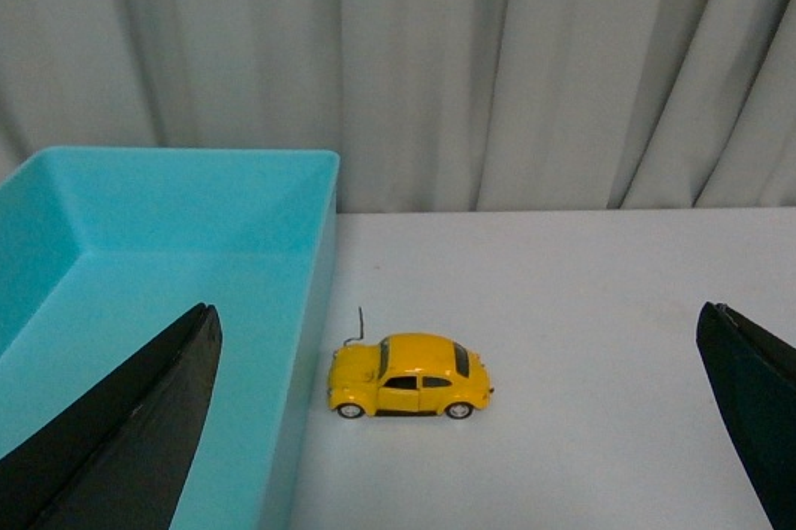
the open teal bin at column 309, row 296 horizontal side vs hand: left
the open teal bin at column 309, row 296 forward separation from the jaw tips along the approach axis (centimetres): 17.8
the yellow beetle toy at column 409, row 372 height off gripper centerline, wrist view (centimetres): down 21.3
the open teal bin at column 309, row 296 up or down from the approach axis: down
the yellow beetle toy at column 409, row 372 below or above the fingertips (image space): below
